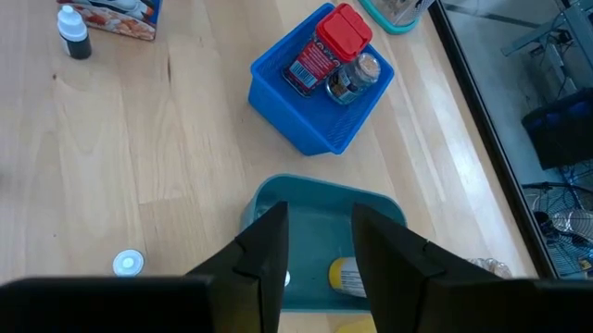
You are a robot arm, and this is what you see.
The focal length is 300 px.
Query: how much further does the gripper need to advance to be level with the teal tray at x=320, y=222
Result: approximately 17.4 centimeters
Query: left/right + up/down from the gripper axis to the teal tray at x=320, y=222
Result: right by 1.5 centimeters; down by 10.8 centimeters
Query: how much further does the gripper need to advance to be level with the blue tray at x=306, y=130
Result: approximately 17.6 centimeters
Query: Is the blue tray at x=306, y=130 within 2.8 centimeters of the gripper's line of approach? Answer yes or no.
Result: yes
